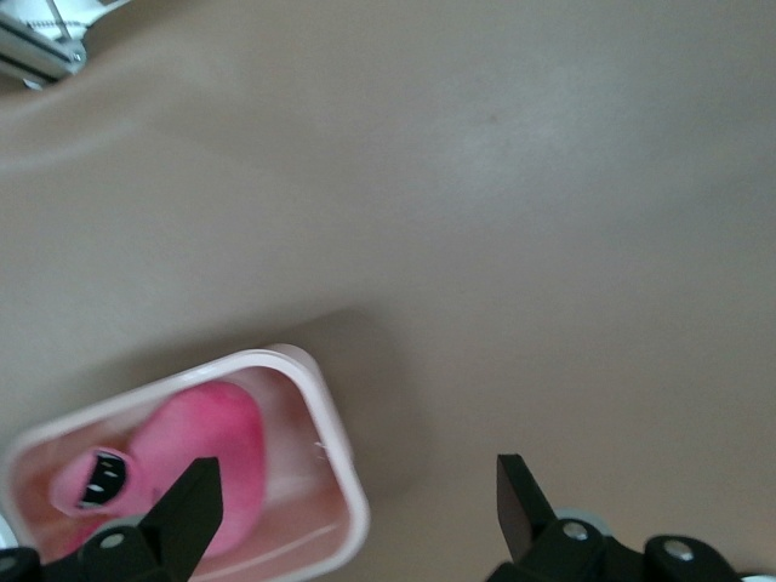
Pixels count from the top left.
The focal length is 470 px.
**Say whether the arm needs to shift left or right to align with the toy at (211, 418).
A) left
B) right**
A

**How much more forward travel do the fingers need to be level with the toy at (211, 418)?
A) 433 millimeters
B) 305 millimeters
C) 214 millimeters**
B

